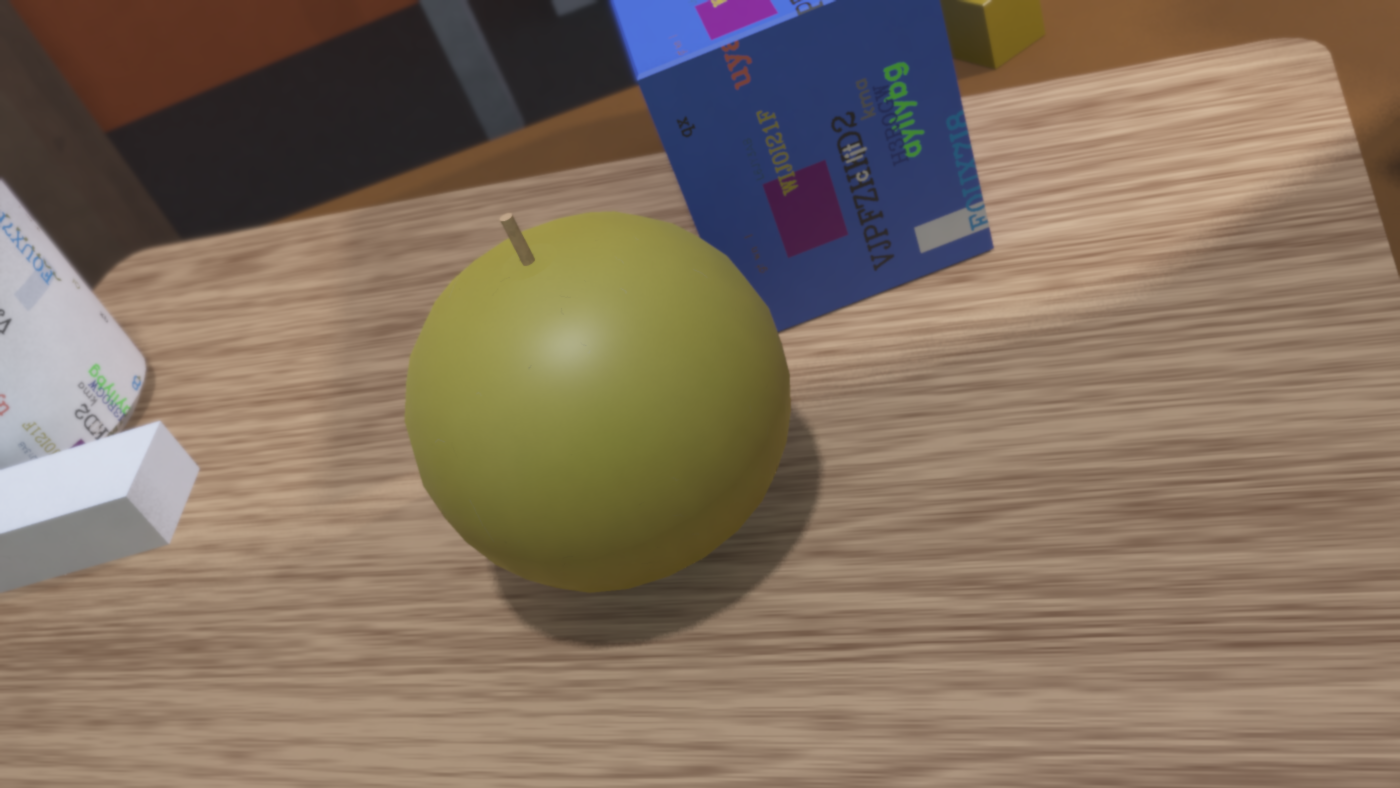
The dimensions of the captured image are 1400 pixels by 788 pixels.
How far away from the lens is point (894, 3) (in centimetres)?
26.0

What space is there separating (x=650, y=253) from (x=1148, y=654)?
111 millimetres

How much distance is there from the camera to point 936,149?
11.12 inches

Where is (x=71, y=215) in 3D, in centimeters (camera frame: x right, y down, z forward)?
(-77.9, -22.1, 152.5)

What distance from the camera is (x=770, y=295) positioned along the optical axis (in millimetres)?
298

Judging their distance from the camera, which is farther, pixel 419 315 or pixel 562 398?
pixel 419 315

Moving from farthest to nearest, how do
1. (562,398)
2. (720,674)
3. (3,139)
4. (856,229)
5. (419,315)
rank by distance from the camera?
(3,139) → (419,315) → (856,229) → (720,674) → (562,398)

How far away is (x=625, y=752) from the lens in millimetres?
227

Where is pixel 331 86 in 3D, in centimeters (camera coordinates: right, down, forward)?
(-75.7, -63.2, 252.8)

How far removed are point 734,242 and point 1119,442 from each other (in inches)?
3.86

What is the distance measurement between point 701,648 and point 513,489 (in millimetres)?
52

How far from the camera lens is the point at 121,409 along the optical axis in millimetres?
372

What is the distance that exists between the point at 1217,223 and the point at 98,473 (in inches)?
11.34

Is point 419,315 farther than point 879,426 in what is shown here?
Yes

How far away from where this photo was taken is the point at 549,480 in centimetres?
21.4

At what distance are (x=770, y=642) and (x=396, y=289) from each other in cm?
20.4

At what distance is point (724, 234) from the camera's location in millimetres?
286

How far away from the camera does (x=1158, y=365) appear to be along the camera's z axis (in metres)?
0.255

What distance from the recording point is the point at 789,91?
0.268m

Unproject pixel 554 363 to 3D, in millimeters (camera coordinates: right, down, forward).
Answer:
(-25, -5, 212)

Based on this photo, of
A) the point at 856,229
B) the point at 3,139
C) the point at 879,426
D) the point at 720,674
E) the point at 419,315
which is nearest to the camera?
the point at 720,674

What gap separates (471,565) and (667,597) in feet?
0.173

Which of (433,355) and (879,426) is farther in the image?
(879,426)
